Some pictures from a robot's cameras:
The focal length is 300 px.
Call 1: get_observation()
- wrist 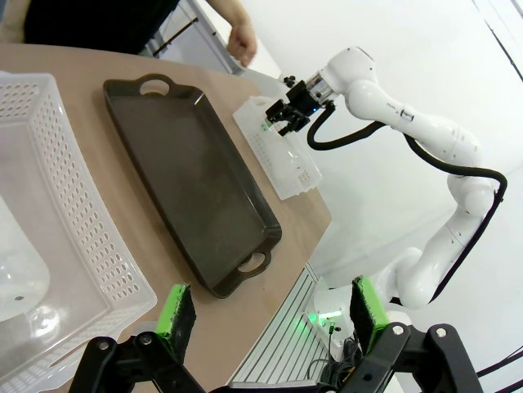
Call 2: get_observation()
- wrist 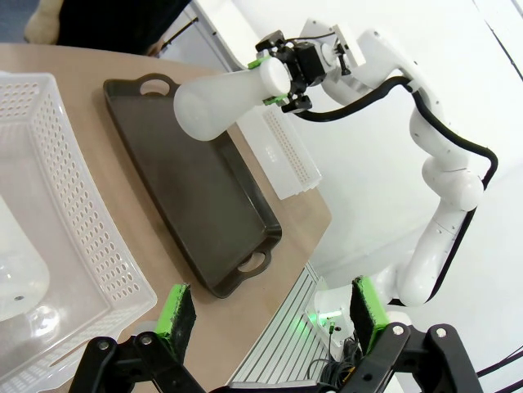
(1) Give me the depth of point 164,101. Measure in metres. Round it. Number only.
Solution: 0.54
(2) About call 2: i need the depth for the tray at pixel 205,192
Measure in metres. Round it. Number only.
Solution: 0.53
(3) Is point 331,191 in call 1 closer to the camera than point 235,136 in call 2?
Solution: no
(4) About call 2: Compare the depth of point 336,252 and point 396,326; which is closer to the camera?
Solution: point 396,326
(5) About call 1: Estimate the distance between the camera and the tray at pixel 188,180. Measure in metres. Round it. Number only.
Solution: 0.50
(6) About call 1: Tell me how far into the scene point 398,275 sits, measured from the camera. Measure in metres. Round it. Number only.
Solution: 0.84
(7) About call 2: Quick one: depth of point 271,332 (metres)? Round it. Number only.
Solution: 0.71
